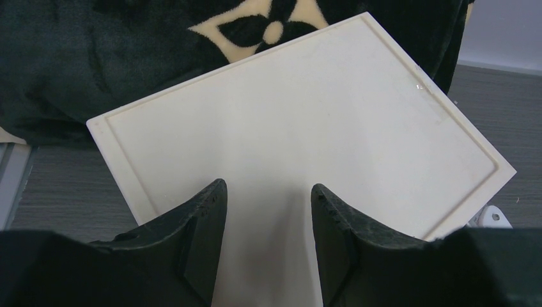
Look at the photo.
> Depth ordering question: the point at [209, 164] in front of the point at [188, 54] relative to the camera?
yes
> Tell me the distance from the camera to the point at [386, 128].
about 0.190 meters
> What depth would a depth sensor at the camera report for the point at [455, 174]?
about 0.181 meters
> In this picture, how far from the camera is the point at [275, 94]?
about 0.189 meters
> distance camera the point at [428, 104]
about 0.204 meters
> How far is the point at [379, 107] from where the picture was taken?
about 0.197 meters
> How far is the point at [379, 107] from the point at [188, 54]?
about 0.189 meters
> How much is the distance from the point at [386, 128] to the point at [428, 104]?
about 0.044 meters
